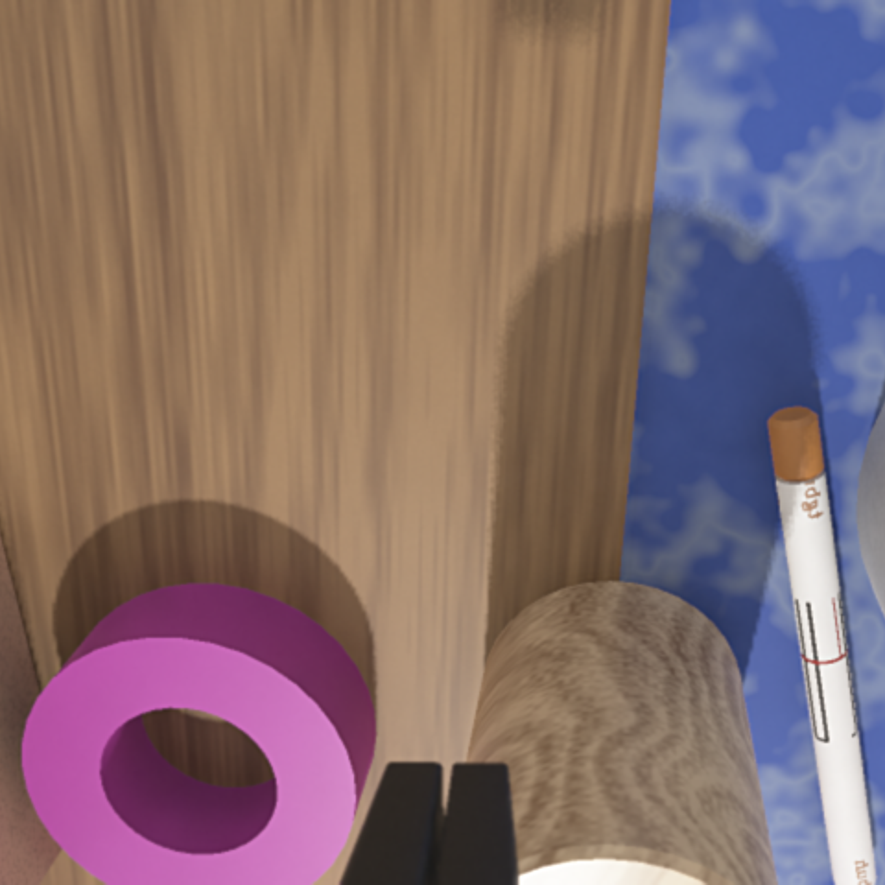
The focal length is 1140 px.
Measured sideways from the fingers, the position of the cylinder is two centimetres right.
Looking through the camera, the pen is about twenty centimetres away.
Laterally, the pen lies away from the gripper tips by six centimetres right.
The remaining forward travel before the fingers are even with the roll of tape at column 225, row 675 is seven centimetres.
You point straight at the spot at column 725, row 485 after moving four centimetres right and one centimetre up.
